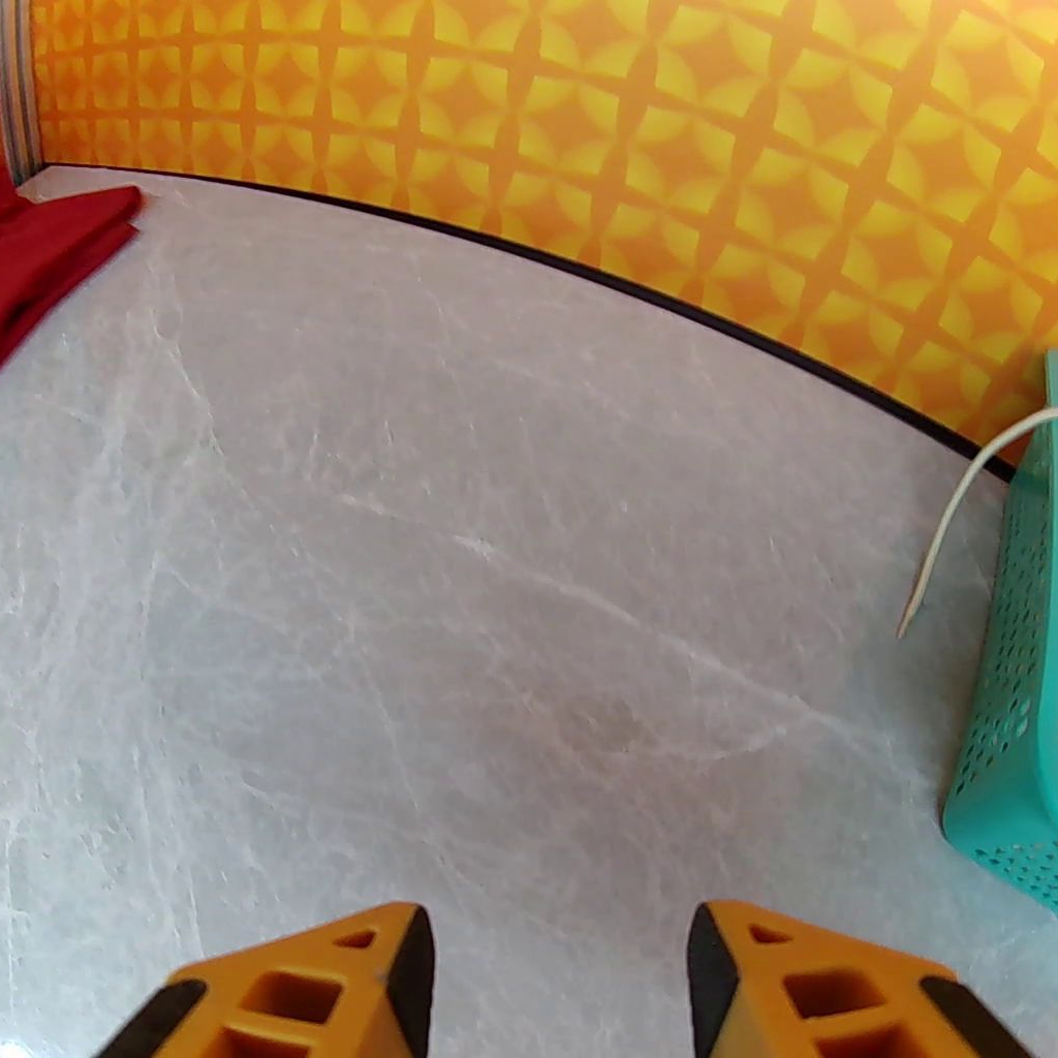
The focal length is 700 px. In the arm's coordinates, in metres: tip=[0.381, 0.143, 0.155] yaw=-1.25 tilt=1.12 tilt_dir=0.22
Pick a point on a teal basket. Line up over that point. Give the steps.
Teal basket: at (1014, 813)
Spot straight below the gripper: (461, 963)
Error right in the image ≈ 0.195 m
Error up in the image ≈ 0.030 m
Image right, in the arm's axes = (cos(yaw), sin(yaw)) = (cos(-1.25), sin(-1.25)) = (0.315, -0.949)
Image up, in the arm's axes = (-sin(yaw), cos(yaw)) = (0.949, 0.315)
Move = error right × image right + error up × image up = 0.195 × (0.315, -0.949) + 0.030 × (0.949, 0.315) = (0.090, -0.176) m
Target = tip + move = (0.381, 0.143) + (0.090, -0.176) = (0.471, -0.033) m
Distance to move = √(0.090² + (-0.176)²) = 0.198 m
Already lined up (within 0.02 m)? 0.198 ≥ 0.02, so no
